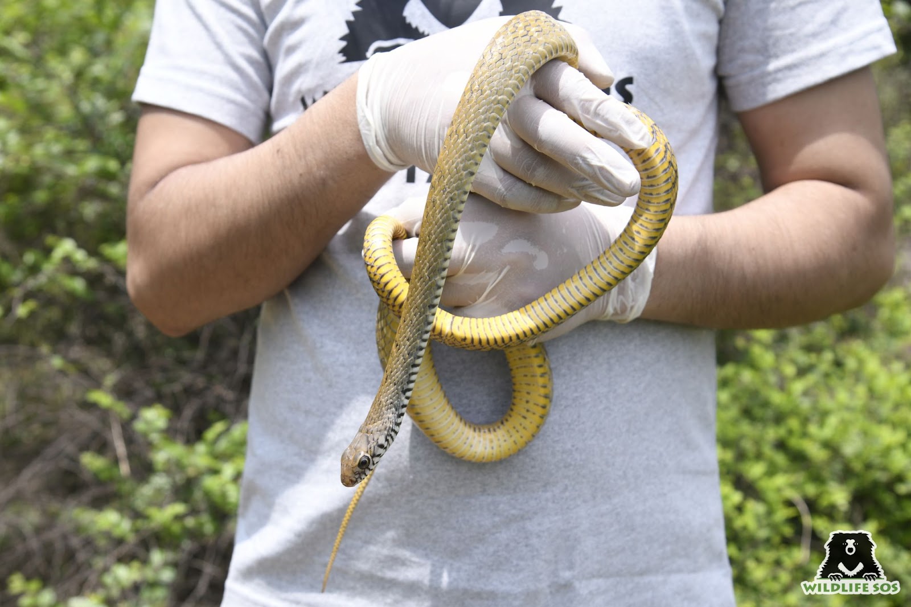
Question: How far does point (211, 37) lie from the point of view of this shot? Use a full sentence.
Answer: The scene depth at point (211, 37) is 84.0cm.

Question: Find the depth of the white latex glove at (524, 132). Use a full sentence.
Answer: From where the picture was taken, the white latex glove at (524, 132) is about 68.7cm away.

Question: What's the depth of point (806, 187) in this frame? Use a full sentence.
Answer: The camera is separated from point (806, 187) by 83.6cm.

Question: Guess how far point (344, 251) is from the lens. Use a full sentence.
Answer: Point (344, 251) has a depth from the camera of 82.5cm.

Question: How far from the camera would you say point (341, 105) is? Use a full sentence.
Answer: From the viewpoint of this photo, point (341, 105) is 75.4cm away.

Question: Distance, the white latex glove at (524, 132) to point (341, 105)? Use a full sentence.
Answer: The white latex glove at (524, 132) and point (341, 105) are 14.2cm apart.

